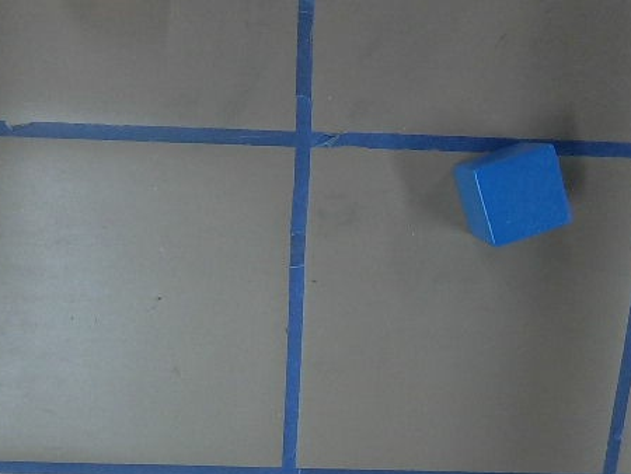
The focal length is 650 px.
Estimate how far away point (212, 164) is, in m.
0.426
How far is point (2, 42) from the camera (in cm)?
40.6
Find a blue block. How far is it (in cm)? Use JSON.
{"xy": [512, 194], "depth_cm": 38.4}
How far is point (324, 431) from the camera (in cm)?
47.1
